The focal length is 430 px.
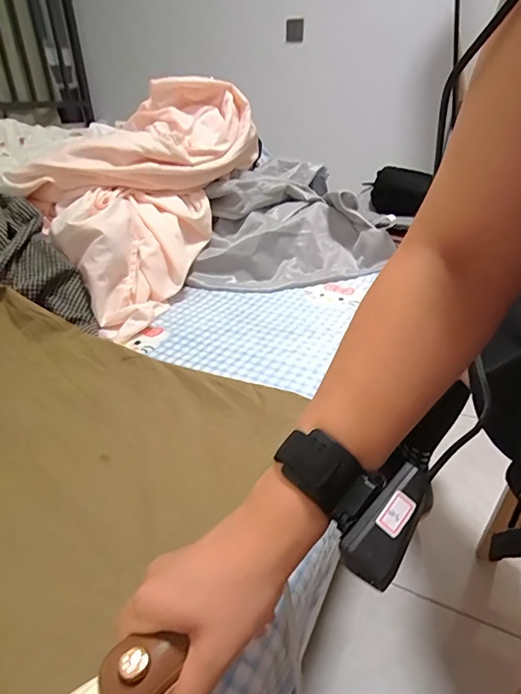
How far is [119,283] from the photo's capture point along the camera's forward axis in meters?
0.747

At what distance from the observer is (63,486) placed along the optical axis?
1.354 ft

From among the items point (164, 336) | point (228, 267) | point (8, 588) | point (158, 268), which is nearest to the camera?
point (8, 588)

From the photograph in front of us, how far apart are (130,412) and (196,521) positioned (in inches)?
7.15

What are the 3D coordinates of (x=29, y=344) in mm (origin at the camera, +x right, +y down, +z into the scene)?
(-314, -4, 591)

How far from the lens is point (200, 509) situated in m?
0.389

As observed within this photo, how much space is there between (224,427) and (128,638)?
0.253 meters

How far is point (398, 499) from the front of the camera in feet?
0.822

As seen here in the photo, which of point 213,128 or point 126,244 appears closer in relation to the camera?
point 126,244

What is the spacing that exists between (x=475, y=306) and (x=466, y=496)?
0.794m

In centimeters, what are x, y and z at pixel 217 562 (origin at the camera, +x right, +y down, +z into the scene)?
(-2.5, 12.5, 24.6)

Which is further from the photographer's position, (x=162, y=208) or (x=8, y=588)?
(x=162, y=208)

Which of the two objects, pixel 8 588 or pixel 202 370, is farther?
pixel 202 370

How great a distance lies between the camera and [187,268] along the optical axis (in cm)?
79.8

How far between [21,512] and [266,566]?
26.2 cm

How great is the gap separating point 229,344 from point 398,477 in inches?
17.01

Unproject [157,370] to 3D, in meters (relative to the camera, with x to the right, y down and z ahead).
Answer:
(-0.138, 0.031, 0.583)

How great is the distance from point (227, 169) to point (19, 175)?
0.381 metres

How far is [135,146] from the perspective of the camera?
78.9 cm

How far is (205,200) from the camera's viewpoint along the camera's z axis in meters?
0.860

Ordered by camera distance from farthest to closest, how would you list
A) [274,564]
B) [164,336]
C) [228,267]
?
[228,267]
[164,336]
[274,564]

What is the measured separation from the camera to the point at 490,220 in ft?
0.845

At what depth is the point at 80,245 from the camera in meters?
0.709
